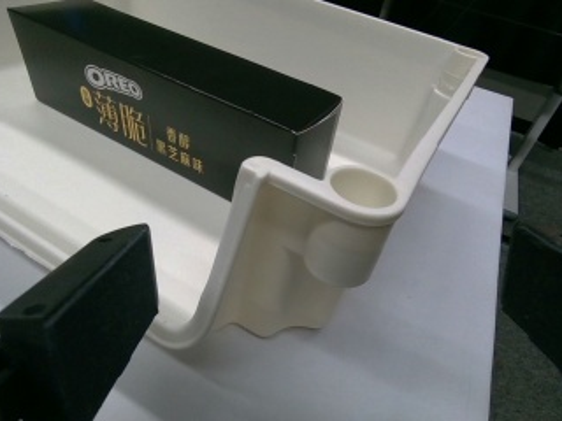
In camera coordinates, the surface at (260, 155) has a depth of 171mm.
The depth of the surface at (264, 221) is 98mm.
The camera's distance to the surface at (357, 41) comes out to 243mm.
